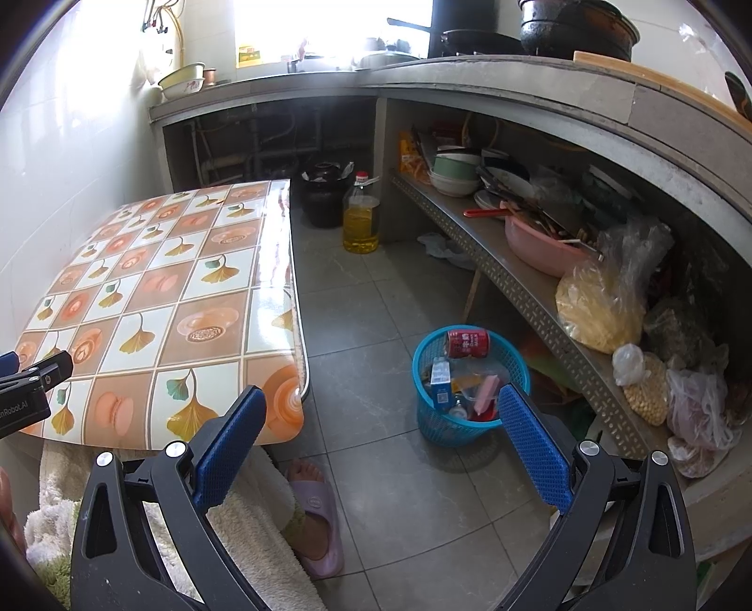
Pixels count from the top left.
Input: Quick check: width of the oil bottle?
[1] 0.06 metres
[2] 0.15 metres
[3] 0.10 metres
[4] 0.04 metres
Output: 2
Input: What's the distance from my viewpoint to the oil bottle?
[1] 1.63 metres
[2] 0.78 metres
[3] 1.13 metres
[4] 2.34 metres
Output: 3
